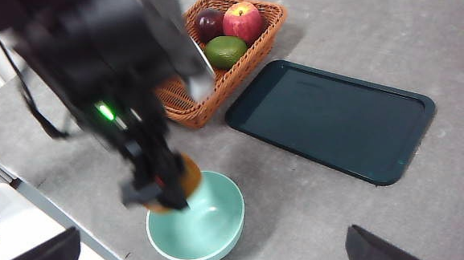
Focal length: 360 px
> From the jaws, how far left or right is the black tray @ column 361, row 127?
right: 206 mm
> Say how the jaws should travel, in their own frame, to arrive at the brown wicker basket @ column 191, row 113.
left: 31 mm, down: 67 mm, forward: 403 mm
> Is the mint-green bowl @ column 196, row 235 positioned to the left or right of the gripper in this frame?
left
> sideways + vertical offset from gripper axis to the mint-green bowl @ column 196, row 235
left: 21 mm, down: 195 mm
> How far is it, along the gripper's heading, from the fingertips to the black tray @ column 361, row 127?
379 mm
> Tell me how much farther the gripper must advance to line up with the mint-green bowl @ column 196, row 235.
286 mm
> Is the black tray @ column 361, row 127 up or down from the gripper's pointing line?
down
